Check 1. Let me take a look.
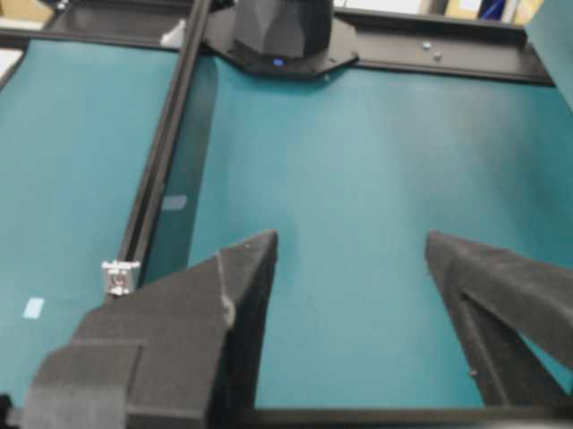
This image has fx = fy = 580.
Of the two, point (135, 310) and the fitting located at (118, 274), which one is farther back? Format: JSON {"value": "fitting located at (118, 274)"}
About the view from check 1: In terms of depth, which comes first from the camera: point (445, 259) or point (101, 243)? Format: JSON {"value": "point (445, 259)"}
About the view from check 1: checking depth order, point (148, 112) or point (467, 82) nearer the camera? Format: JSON {"value": "point (148, 112)"}
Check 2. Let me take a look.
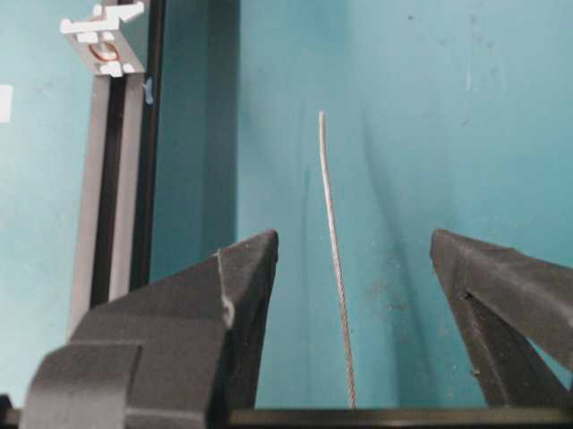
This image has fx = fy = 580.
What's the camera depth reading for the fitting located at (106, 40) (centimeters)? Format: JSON {"value_cm": 19.1}
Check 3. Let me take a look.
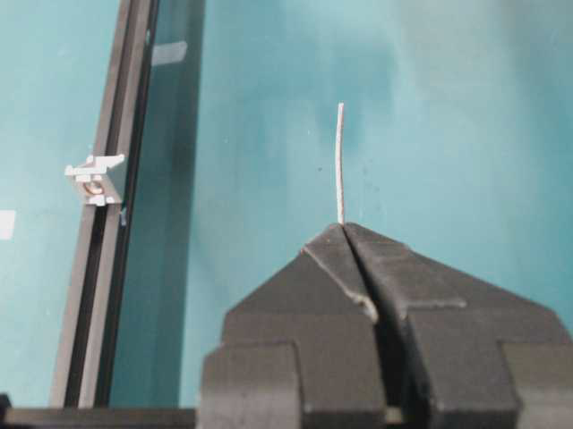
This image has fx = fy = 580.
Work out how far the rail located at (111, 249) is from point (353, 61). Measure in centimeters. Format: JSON {"value_cm": 20.6}
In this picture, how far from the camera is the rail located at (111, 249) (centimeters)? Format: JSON {"value_cm": 27.7}
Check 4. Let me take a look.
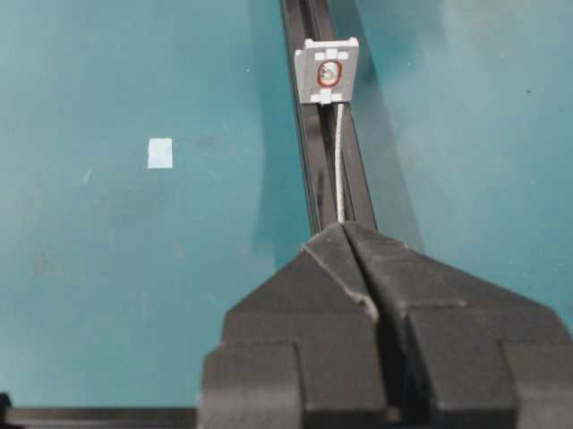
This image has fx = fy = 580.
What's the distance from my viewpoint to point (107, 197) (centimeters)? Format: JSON {"value_cm": 24.4}
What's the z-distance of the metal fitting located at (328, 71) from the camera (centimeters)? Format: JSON {"value_cm": 21.5}
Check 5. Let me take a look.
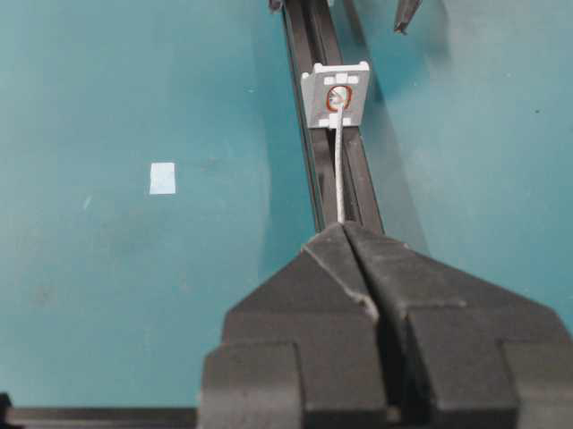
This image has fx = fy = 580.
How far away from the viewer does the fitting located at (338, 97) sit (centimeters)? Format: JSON {"value_cm": 21.0}
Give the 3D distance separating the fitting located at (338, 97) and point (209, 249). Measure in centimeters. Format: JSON {"value_cm": 7.7}
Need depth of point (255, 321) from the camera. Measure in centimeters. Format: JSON {"value_cm": 8.2}
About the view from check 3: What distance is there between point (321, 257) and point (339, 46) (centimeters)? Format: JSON {"value_cm": 30.4}
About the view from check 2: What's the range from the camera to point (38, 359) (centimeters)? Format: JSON {"value_cm": 22.2}
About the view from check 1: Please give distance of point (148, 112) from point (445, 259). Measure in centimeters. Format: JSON {"value_cm": 54.3}
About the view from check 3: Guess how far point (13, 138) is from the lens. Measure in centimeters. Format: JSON {"value_cm": 36.1}
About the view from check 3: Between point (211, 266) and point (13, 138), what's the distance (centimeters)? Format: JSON {"value_cm": 15.7}
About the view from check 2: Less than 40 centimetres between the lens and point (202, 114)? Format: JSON {"value": true}
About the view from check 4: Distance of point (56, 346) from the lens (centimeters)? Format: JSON {"value_cm": 20.6}
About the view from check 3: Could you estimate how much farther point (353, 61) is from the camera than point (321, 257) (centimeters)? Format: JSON {"value_cm": 26.6}
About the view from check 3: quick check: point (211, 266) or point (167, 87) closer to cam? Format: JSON {"value": "point (211, 266)"}
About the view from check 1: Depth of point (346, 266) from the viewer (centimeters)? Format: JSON {"value_cm": 49.5}
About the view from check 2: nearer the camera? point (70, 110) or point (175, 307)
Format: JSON {"value": "point (175, 307)"}
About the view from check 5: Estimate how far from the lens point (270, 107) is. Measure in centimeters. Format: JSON {"value_cm": 28.1}
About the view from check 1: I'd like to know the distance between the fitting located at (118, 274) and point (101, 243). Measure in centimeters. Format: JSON {"value_cm": 11.0}
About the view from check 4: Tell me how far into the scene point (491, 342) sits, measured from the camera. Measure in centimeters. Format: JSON {"value_cm": 7.8}
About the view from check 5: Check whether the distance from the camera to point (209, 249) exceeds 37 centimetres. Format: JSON {"value": false}
